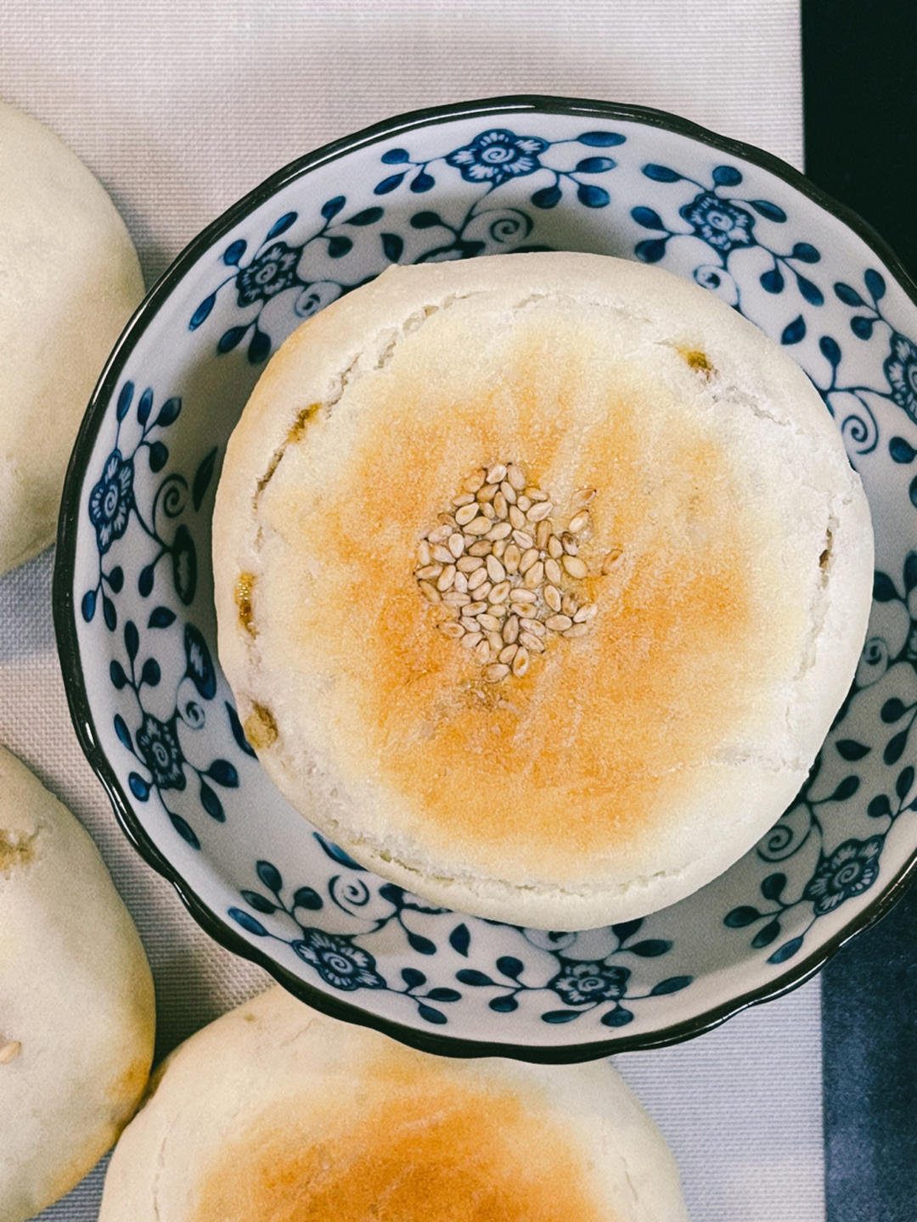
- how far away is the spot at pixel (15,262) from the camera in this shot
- Roughly 227 mm
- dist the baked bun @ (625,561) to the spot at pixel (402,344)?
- Roughly 38 mm
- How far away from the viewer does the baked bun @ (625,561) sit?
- Roughly 213 mm
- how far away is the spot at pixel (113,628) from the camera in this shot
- Roughly 222 mm
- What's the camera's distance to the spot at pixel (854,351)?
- Roughly 229 mm
